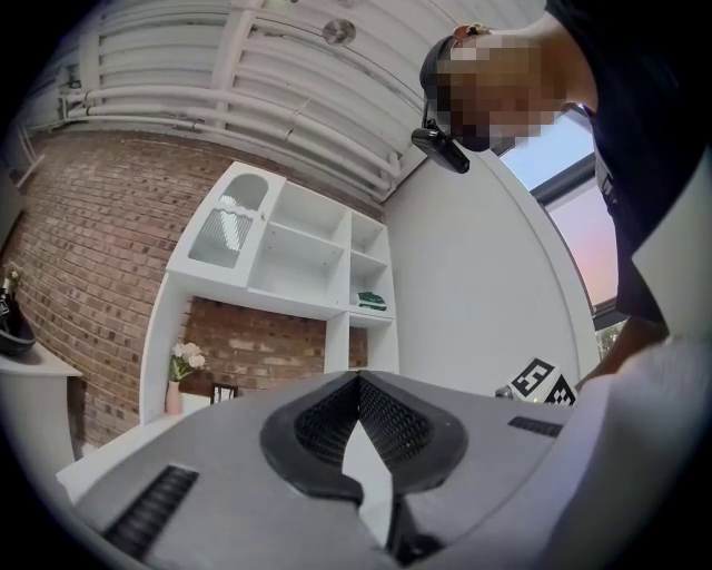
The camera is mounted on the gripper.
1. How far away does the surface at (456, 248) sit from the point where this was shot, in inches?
Somewhere near 39.2in.
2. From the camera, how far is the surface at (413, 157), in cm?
135.1cm, roughly.
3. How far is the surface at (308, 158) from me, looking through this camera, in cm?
121.6cm.
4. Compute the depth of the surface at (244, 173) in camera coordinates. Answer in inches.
Estimated at 25.9in.
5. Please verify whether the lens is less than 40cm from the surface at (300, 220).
nope
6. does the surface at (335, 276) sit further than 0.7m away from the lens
yep
